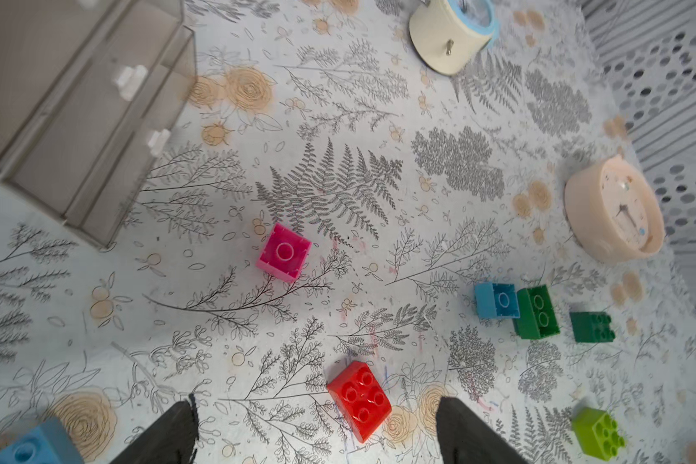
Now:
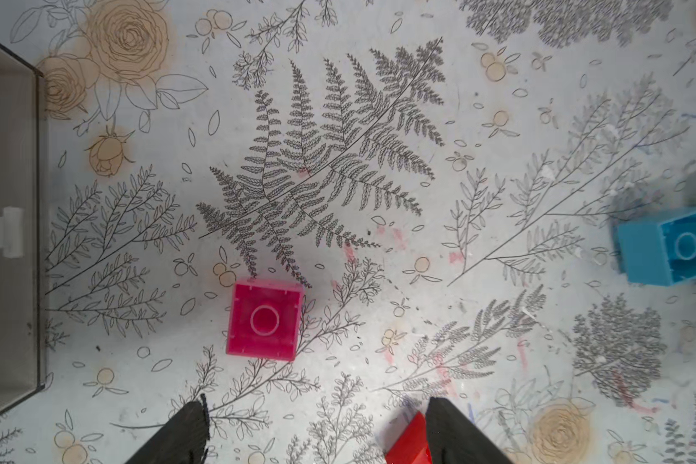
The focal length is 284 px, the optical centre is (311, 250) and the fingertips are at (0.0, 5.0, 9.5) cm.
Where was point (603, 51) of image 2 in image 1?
[474, 200]
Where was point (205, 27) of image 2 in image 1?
[290, 103]
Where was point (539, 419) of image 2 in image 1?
[426, 392]
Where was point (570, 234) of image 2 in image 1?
[452, 282]
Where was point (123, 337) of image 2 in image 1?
[178, 238]
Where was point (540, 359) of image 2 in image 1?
[430, 351]
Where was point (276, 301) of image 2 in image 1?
[294, 243]
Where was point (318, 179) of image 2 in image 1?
[327, 198]
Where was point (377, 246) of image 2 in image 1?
[351, 247]
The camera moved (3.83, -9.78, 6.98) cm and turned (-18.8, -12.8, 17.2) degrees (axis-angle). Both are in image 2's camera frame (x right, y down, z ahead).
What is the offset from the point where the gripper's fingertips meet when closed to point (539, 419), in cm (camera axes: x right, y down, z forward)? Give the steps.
Match in image 1: (426, 392)
Lens distortion: small
Without the rotation = (426, 392) rotated by (18.8, 12.8, -17.2) degrees = (520, 251)
Parallax in y = 251 − 419 = -168 px
Pixels from centre = 251 − 250 = 1 px
Depth = (focal length × move down − pixels from centre × move ahead) ÷ parallax = (284 × (-9.78) − 1 × 6.98) ÷ (-168) = (-2777.52 − 6.98) ÷ (-168) = -2784.5 ÷ (-168) = 16.6 cm
Right of the camera ≈ 13.3 cm
Down from the camera ≈ 9.3 cm
Offset = (right, down, depth) − fingertips = (13.3, 9.3, 16.6) − (0.0, 5.0, 9.5) = (13.3, 4.3, 7.1) cm
Would the fingertips close on that exact spot? no
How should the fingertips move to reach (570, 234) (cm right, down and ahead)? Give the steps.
Match in image 1: (452, 282)
Lens distortion: small
Without the rotation = (452, 282) rotated by (18.8, 12.8, -17.2) degrees = (540, 122)
Parallax in y = 122 − 234 = -112 px
Pixels from centre = 122 − 250 = -128 px
Depth = (focal length × move down − pixels from centre × move ahead) ÷ parallax = (284 × (-9.78) − (-128) × 6.98) ÷ (-112) = (-2777.52 − (-893.44)) ÷ (-112) = -1884.08 ÷ (-112) = 16.8 cm
Right of the camera = (x − centre x) × depth ÷ focal length = (570 − 311) × 16.8 ÷ 284 = 15.3 cm
Down from the camera = (y − centre y) × depth ÷ focal length = (234 − 250) × 16.8 ÷ 284 = -0.9 cm
Offset = (right, down, depth) − fingertips = (15.3, -0.9, 16.8) − (0.0, 5.0, 9.5) = (15.3, -5.9, 7.3) cm
Would the fingertips close on that exact spot? no
